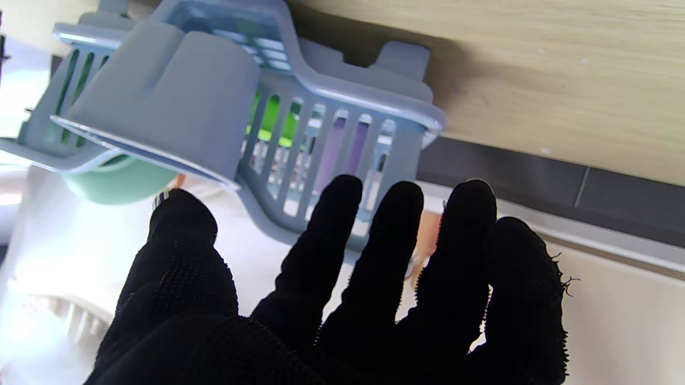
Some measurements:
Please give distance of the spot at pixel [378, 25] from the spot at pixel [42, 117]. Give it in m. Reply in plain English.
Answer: The distance from the spot at pixel [378, 25] to the spot at pixel [42, 117] is 0.34m.
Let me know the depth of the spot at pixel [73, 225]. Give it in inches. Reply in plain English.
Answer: The camera is separated from the spot at pixel [73, 225] by 36in.
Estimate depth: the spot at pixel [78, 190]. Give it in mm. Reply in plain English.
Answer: The spot at pixel [78, 190] has a depth from the camera of 296mm.
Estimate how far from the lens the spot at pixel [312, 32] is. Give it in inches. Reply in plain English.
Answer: The camera is separated from the spot at pixel [312, 32] by 11in.
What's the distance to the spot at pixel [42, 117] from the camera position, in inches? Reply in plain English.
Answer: In this image, the depth of the spot at pixel [42, 117] is roughly 12in.
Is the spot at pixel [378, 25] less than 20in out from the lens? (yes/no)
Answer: yes
